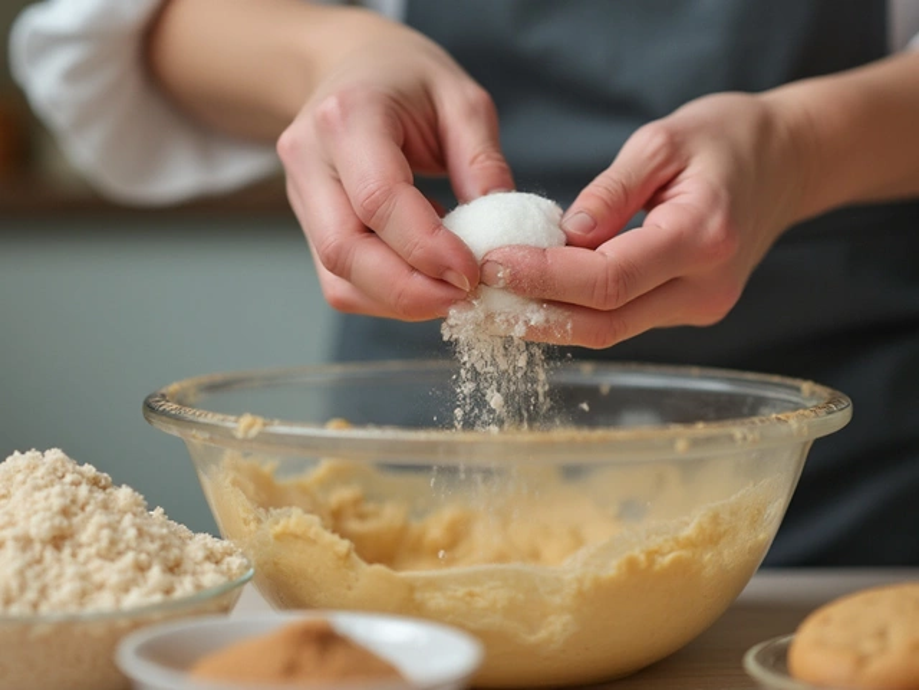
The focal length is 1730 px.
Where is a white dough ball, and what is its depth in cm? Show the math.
Location: (503, 233)
Edges: (504, 193), (514, 319)
Size in pixels = √((514 - 504)² + (319 - 193)²) = 126 px
True size ≈ 4.7 cm
Distance = focal length × true size / size in pixels = 1730 × 4.7 / 126 = 64.5 cm
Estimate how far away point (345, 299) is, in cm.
69.6
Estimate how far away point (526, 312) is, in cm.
63.2
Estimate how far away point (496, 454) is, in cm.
56.6
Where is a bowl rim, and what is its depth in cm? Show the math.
Location: (425, 440)
Edges: (144, 411), (850, 417)
Size in pixels = √((850 - 144)² + (417 - 411)²) = 706 px
True size ≈ 24.4 cm
Distance = focal length × true size / size in pixels = 1730 × 24.4 / 706 = 59.8 cm
